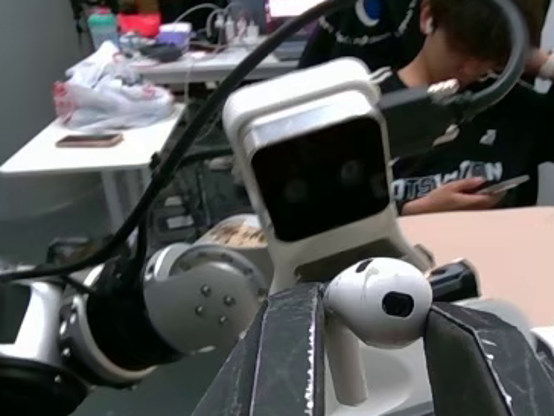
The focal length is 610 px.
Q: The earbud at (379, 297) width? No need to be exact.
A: 17 millimetres
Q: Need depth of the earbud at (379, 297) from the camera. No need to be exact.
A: 99 millimetres
